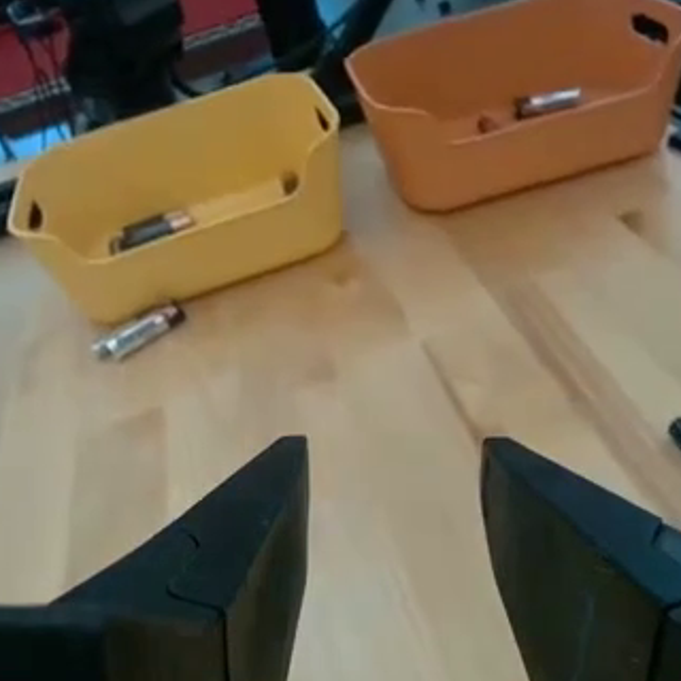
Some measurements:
Prompt: Gripper stays still; the yellow tray at (198,158) moves. Left or right in the image to align?
Response: right

Prompt: Would the fingertips end up beyond the yellow tray at (198,158) if the gripper moved forward exactly 200 mm?
Response: no

